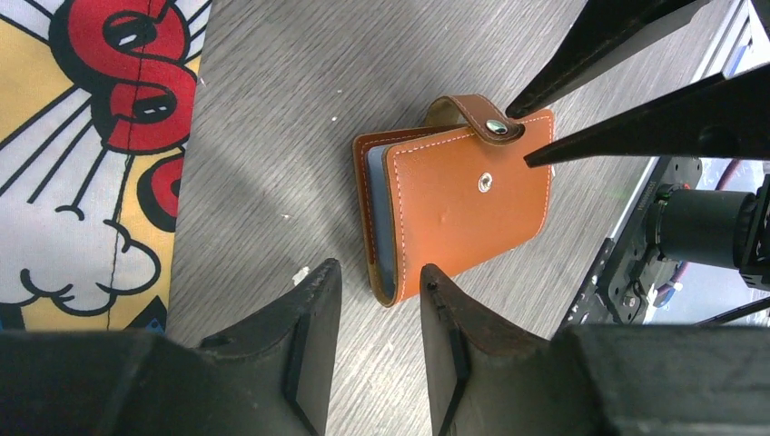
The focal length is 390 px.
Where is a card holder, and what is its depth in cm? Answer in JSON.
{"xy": [453, 194], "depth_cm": 16.5}
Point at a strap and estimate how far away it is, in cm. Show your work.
Pixel: (496, 129)
Edge pixels: (432, 104), (523, 130)
Span in the image = √((523 − 432)² + (130 − 104)²) = 95 px
True span ≈ 4.2 cm
Distance = focal length × true span / span in the image = 390 × 4.2 / 95 = 17.2 cm
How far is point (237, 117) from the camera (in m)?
0.141
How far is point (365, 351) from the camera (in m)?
0.187
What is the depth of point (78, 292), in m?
0.115
